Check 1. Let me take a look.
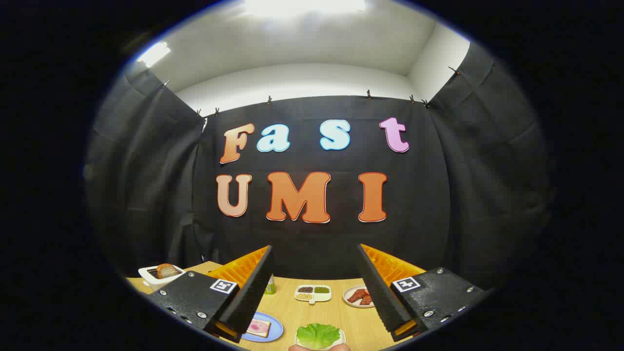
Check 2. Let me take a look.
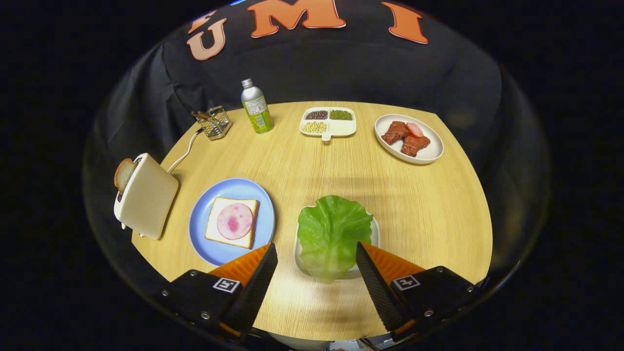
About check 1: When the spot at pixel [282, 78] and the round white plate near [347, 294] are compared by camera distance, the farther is the spot at pixel [282, 78].
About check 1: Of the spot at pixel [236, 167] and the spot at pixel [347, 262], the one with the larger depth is the spot at pixel [236, 167].
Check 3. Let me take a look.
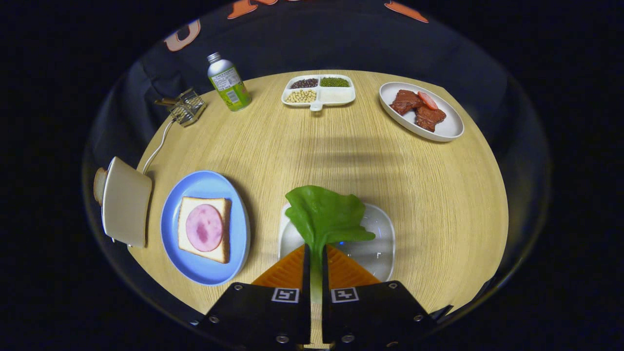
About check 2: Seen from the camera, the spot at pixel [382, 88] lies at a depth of 0.487 metres.
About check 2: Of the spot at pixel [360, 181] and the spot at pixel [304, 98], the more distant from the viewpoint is the spot at pixel [304, 98].
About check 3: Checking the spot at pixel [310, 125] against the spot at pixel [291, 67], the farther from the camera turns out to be the spot at pixel [291, 67].
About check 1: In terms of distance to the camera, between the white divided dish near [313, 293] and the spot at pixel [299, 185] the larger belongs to the spot at pixel [299, 185].
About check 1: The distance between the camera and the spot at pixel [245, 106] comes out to 1.176 metres.
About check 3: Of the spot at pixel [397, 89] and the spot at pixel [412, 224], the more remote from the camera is the spot at pixel [397, 89].
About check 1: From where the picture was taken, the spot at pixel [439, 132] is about 0.898 metres away.
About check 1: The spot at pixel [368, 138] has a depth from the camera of 0.947 metres.
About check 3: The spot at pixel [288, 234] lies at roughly 0.192 metres from the camera.
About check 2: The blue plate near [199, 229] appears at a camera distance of 0.261 metres.
